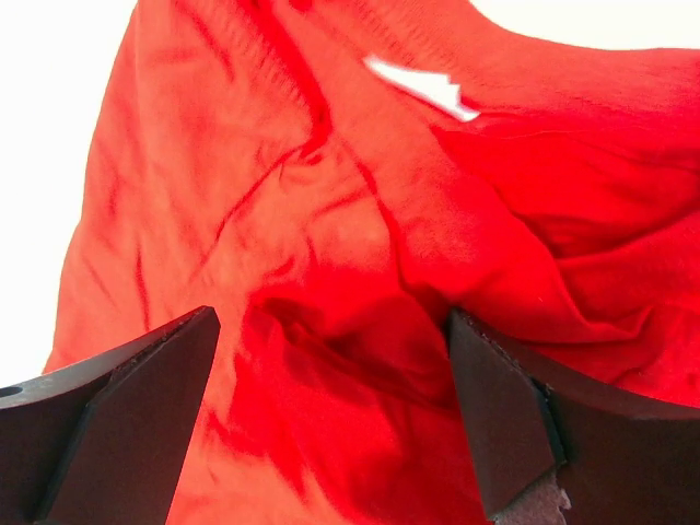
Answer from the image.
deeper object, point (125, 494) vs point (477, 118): point (477, 118)
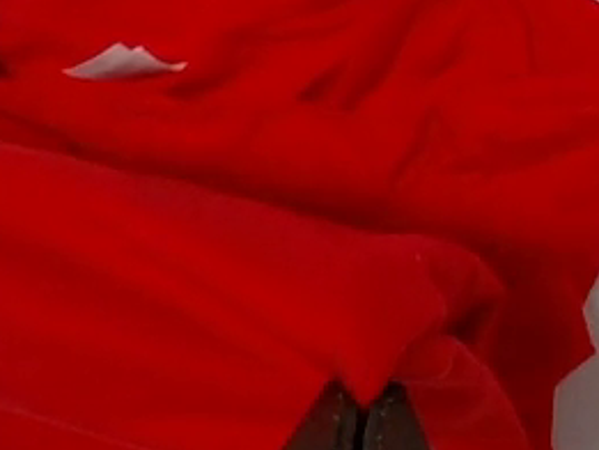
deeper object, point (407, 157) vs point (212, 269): point (407, 157)
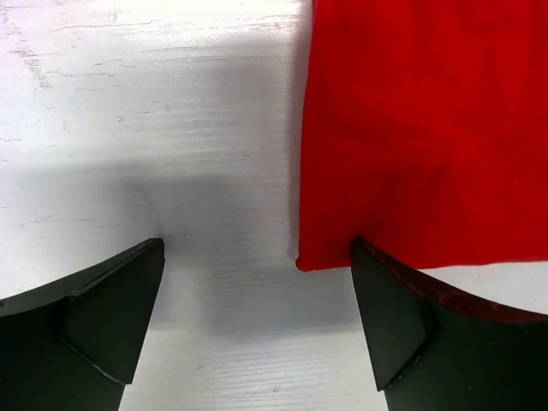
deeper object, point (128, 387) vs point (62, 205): point (128, 387)
